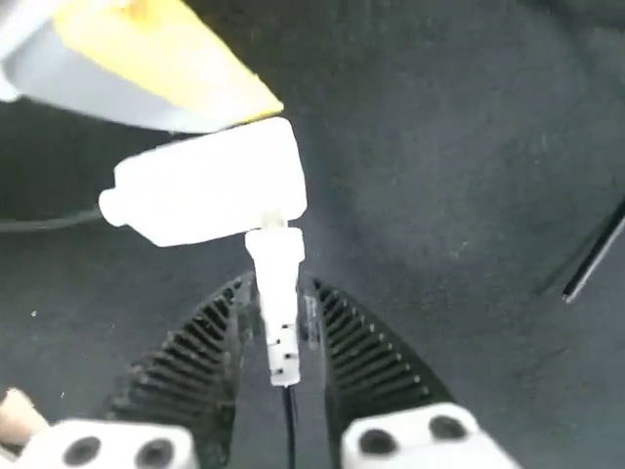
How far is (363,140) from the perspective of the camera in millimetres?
168

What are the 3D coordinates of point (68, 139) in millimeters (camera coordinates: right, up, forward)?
(-90, 34, 168)

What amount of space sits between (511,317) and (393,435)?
15.1 centimetres

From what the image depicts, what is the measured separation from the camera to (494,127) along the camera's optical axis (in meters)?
0.166

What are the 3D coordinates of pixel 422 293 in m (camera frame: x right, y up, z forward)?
(0.051, -0.029, 0.197)

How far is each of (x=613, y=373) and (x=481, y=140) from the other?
0.144 meters

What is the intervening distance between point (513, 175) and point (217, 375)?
138 millimetres

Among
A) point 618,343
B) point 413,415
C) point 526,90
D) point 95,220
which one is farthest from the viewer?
point 618,343

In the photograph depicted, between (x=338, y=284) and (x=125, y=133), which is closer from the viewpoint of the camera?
(x=125, y=133)

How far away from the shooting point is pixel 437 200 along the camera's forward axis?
0.585 ft

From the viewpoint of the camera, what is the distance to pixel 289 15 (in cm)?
15.0

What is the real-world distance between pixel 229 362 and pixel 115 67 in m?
0.065

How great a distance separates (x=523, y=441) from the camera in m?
0.238

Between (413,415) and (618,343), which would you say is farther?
(618,343)

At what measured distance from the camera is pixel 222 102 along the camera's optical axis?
0.107m

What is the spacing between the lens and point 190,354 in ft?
0.315

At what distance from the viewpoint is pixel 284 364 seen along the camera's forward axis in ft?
0.432
